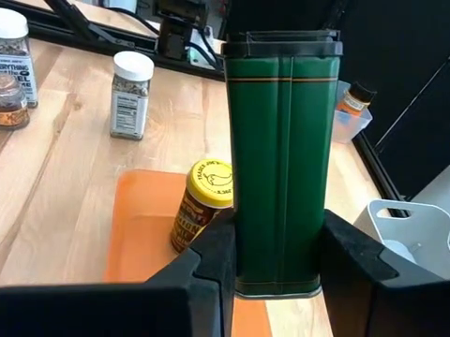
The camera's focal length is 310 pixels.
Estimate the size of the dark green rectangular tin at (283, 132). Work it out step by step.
Physical size ≈ 8.1 cm
Edges: (283, 31), (283, 298)
Size in the image = 298 - 31 = 267 px
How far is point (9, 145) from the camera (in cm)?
34.5
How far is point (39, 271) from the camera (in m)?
0.268
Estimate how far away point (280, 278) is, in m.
0.098
